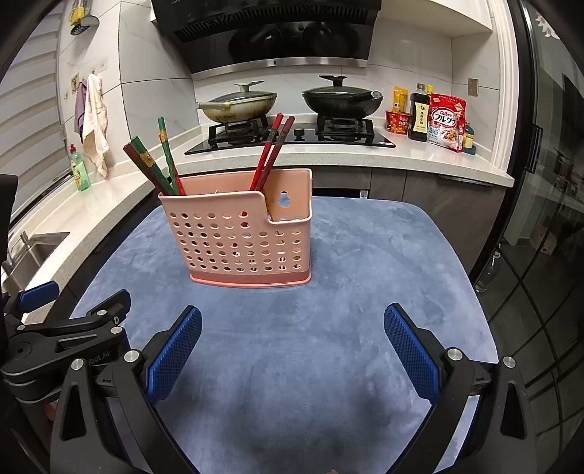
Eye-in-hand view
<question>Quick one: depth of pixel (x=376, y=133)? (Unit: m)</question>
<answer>0.818 m</answer>
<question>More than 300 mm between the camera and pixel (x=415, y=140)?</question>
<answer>Yep</answer>
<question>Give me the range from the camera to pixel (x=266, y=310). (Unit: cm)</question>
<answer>28.2 cm</answer>
